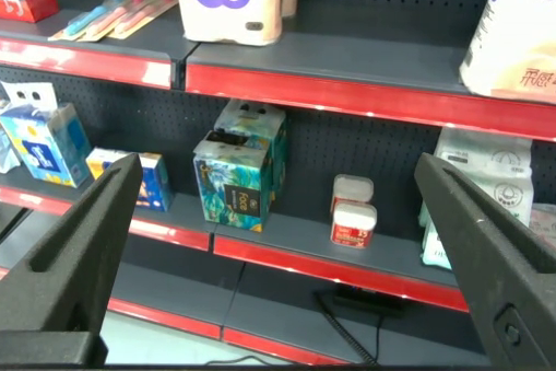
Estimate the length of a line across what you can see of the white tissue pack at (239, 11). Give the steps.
Actual size ≈ 14.8 cm
Opposite edges: (181, 11), (281, 11)
Size in pixels = 281 − 181 = 100 px
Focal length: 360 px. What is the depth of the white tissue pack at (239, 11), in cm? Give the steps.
Distance = focal length × actual size / size in pixels = 360 × 14.8 / 100 = 53.3 cm
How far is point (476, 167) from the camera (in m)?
0.722
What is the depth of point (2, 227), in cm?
130.2
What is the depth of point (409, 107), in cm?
45.3
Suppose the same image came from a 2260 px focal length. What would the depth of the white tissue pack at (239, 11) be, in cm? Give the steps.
Distance = focal length × actual size / size in pixels = 2260 × 14.8 / 100 = 334.5 cm
